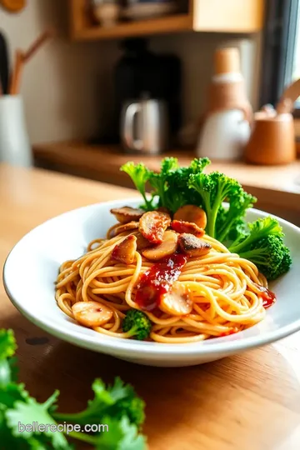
Question: Let's figure out how wide the black coffee maker seen at column 147, row 81 is.
A: 0.30 m
B: 0.92 m
C: 0.17 m
D: 0.53 m
Answer: C: 0.17 m

Question: Tell me how long the white canister seen at column 226, row 111 is, end to end.
A: 0.20 m
B: 0.10 m
Answer: A: 0.20 m

Question: I'm trying to tell which is farther from the camera, the white canister seen at column 226, row 111 or the black coffee maker seen at column 147, row 81.
A: the black coffee maker
B: the white canister
Answer: A: the black coffee maker

